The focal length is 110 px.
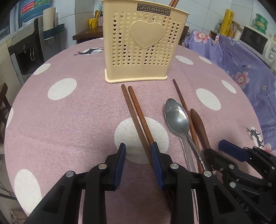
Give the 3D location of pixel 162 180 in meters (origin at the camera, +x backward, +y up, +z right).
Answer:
(-0.065, -0.048, 0.017)

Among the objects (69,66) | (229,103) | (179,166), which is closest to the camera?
(179,166)

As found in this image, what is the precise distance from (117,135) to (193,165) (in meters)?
0.11

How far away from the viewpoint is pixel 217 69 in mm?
378

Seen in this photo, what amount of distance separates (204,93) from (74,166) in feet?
0.94

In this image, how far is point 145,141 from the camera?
0.14 metres

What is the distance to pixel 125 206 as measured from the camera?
0.09 m

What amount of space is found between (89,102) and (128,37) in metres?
0.12

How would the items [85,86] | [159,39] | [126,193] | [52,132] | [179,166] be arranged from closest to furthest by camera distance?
[179,166] → [126,193] → [52,132] → [159,39] → [85,86]

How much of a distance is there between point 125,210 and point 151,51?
0.23 meters

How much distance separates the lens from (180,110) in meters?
0.15

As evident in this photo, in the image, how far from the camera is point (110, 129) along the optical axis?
0.475 feet

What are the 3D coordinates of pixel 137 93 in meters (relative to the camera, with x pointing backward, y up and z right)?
(-0.195, 0.032, -0.001)

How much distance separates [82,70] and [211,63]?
543 millimetres

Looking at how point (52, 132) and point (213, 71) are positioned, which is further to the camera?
point (213, 71)

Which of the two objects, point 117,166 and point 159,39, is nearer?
point 117,166

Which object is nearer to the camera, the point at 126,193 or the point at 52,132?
the point at 126,193

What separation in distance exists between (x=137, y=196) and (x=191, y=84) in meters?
0.25

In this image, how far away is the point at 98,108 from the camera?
0.542 feet

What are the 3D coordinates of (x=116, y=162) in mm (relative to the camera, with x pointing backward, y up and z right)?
(-82, -41, -17)

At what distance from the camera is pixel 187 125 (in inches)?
5.87

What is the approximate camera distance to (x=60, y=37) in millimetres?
594

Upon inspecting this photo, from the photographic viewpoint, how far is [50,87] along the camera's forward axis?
18.8 centimetres
